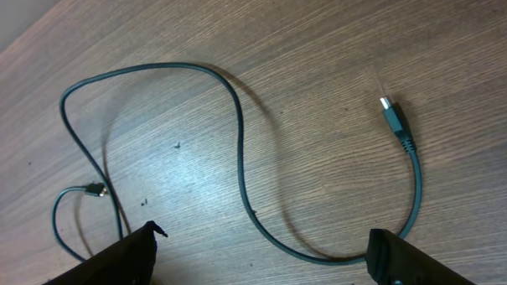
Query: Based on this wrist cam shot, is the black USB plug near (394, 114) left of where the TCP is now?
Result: nope
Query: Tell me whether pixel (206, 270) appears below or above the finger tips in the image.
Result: Pixel (206, 270) appears below the finger tips in the image.
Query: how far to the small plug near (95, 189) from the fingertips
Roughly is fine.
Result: 36 centimeters, roughly.
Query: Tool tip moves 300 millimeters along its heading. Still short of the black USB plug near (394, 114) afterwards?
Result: nope
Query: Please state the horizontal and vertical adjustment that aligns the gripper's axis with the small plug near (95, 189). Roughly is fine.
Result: The gripper should go 23 centimeters to the left and 14 centimeters down.
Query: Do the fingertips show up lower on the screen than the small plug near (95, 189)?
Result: Yep.
